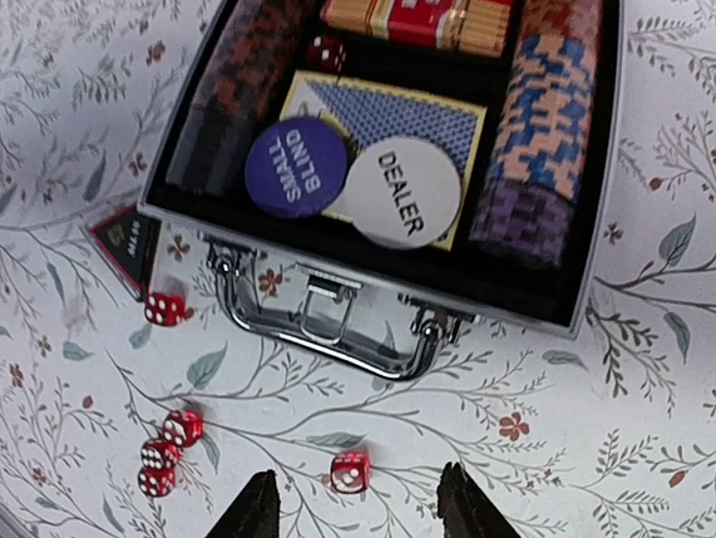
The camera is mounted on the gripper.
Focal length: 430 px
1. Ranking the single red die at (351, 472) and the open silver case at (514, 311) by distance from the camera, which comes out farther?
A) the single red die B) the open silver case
A
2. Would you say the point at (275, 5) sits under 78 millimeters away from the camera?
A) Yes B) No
B
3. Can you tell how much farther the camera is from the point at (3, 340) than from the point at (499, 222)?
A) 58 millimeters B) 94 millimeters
B
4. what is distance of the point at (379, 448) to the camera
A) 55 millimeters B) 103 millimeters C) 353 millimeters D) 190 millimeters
D
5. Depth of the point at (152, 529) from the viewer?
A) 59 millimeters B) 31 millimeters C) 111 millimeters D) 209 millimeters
D
